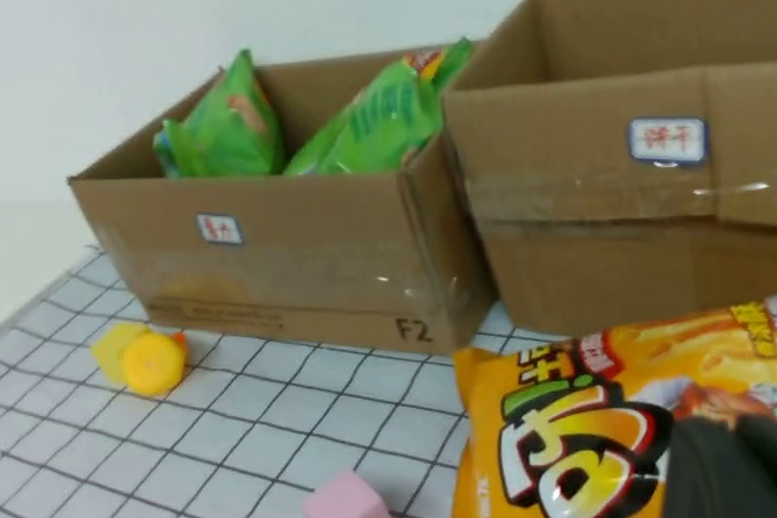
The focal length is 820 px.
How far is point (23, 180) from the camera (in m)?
1.030
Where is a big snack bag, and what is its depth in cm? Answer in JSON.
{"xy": [567, 457], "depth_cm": 36.2}
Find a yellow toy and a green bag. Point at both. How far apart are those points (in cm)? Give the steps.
Yellow toy: at (140, 358), depth ≈ 61.0 cm
Green bag: at (231, 135), depth ≈ 66.8 cm
Offset in the image plane ≈ 18.2 cm
Depth offset = 66.8 − 61.0 = 5.8 cm
Total distance = √(offset in the image plane² + depth offset²) = √(18.2² + 5.8²) = 19.1 cm
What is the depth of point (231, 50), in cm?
76.4
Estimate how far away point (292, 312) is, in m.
0.603
